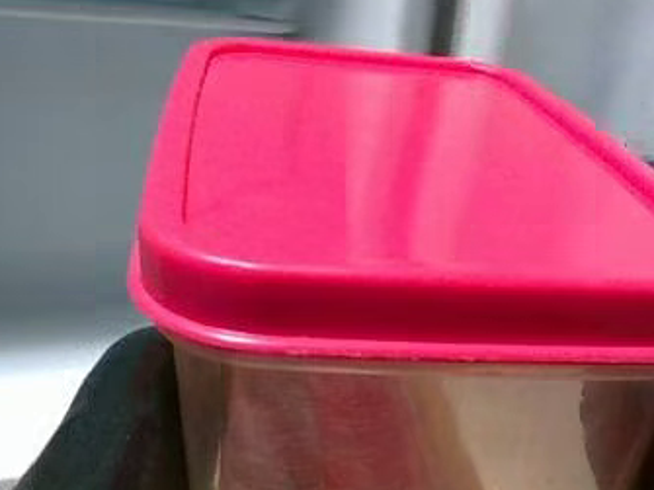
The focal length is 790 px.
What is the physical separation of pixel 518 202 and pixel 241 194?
0.100 ft

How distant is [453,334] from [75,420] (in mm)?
36

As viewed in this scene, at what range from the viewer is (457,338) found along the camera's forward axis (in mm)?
67

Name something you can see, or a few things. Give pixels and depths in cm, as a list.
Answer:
- pink-lidded container (426, 356): 6.6 cm

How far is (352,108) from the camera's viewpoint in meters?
0.120

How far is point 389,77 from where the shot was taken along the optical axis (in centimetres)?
13.7

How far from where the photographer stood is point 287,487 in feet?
0.271

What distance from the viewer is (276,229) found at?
0.237 feet

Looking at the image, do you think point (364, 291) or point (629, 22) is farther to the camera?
point (629, 22)

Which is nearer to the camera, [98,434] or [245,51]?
[98,434]

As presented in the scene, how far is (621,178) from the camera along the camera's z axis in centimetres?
10.0

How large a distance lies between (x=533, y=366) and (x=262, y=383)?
0.082 ft

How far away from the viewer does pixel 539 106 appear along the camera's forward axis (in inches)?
5.10

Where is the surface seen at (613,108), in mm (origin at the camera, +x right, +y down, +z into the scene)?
(101, -48, 279)

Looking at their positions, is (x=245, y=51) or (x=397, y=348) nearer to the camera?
(x=397, y=348)

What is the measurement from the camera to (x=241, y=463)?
7.9 cm

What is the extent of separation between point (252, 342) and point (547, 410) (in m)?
0.032

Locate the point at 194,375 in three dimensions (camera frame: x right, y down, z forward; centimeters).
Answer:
(-1.3, 1.3, 7.5)
